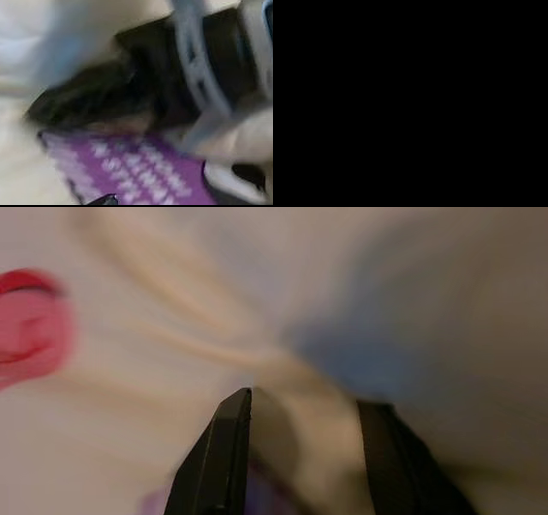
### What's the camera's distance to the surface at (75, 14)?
approximately 268mm

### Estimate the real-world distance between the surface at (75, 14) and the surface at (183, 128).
approximately 95mm

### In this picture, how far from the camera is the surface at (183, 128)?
approximately 250mm

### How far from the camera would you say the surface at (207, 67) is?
approximately 208mm

